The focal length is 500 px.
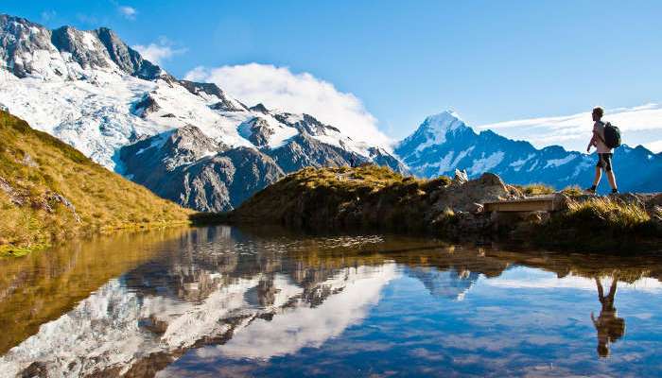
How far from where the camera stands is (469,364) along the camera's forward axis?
5.02 meters

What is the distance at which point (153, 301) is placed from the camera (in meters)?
8.48

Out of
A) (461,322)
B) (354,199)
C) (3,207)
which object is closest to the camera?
(461,322)

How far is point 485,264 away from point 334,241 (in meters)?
11.3

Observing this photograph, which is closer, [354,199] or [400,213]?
[400,213]

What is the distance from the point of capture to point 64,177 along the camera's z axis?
35.5 metres

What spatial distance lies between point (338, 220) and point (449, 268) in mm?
31765

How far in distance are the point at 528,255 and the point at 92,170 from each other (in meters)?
39.0

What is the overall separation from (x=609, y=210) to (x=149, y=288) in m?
13.4

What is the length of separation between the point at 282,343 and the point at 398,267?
6893 millimetres

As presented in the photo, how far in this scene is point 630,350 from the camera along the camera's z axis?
5.27 meters

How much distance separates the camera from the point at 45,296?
9023mm

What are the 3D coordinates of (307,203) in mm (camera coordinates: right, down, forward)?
(-2398, 1517, 51875)

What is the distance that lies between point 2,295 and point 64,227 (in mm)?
18606

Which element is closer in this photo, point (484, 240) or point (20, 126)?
point (484, 240)

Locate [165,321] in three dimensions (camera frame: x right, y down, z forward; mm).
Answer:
(-2337, 1871, 7059)

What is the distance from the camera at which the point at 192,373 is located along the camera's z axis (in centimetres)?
494

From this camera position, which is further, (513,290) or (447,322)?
(513,290)

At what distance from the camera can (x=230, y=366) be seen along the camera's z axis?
16.8ft

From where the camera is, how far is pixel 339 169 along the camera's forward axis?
215 feet

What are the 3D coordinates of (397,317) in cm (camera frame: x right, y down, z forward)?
(93, 181, 702)

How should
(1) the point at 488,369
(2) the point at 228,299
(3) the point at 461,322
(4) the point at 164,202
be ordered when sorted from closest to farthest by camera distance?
(1) the point at 488,369
(3) the point at 461,322
(2) the point at 228,299
(4) the point at 164,202

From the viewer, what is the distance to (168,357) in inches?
216
